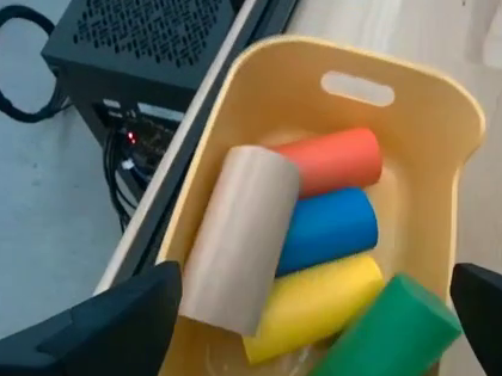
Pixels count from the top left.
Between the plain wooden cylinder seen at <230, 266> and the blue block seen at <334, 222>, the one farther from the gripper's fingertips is the blue block.
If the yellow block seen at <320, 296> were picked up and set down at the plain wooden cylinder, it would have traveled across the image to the left.
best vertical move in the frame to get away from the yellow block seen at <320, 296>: up
